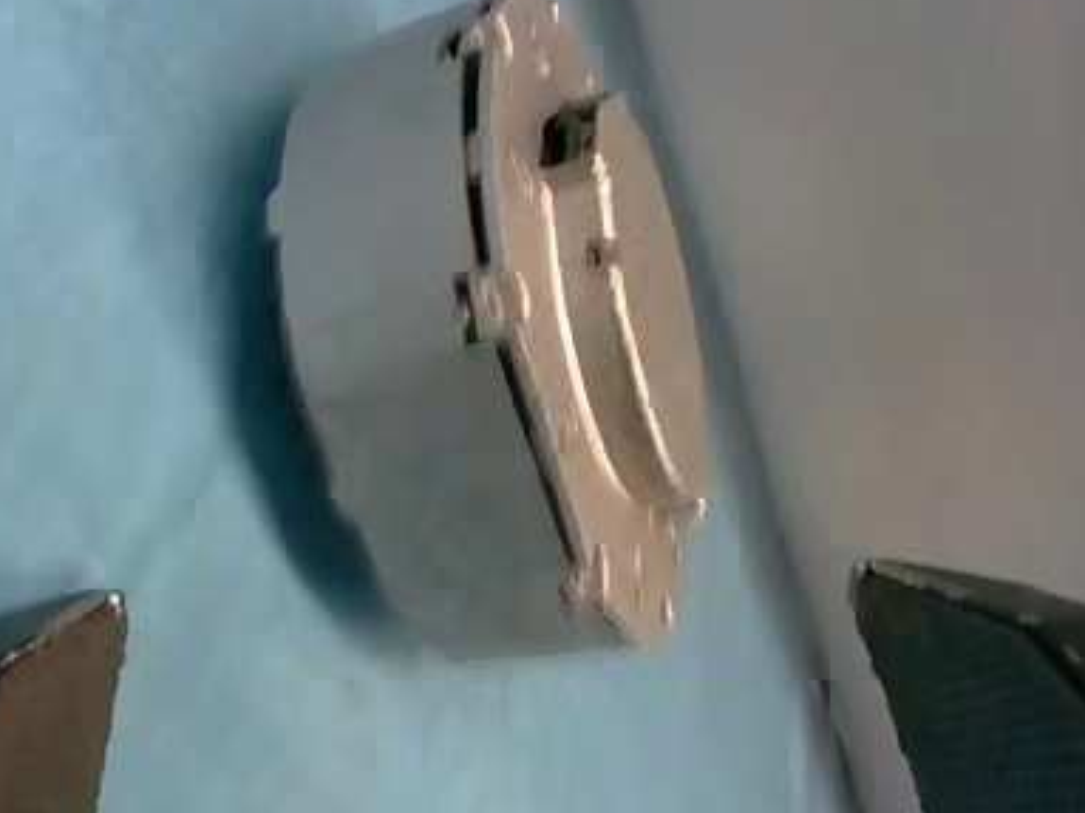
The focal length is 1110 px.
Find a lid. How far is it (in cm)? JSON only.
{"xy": [604, 355], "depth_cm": 12.9}
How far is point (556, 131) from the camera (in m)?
0.133
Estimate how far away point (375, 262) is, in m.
0.119
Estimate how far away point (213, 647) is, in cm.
12.2
